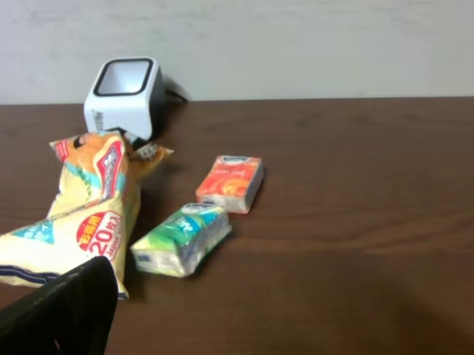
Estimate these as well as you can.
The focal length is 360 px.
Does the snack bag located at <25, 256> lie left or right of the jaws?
The answer is left.
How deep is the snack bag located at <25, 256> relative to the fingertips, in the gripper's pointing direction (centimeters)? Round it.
It's 13 cm.
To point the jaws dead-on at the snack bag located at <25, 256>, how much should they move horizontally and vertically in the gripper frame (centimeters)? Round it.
The gripper should go 19 cm to the left and 10 cm down.
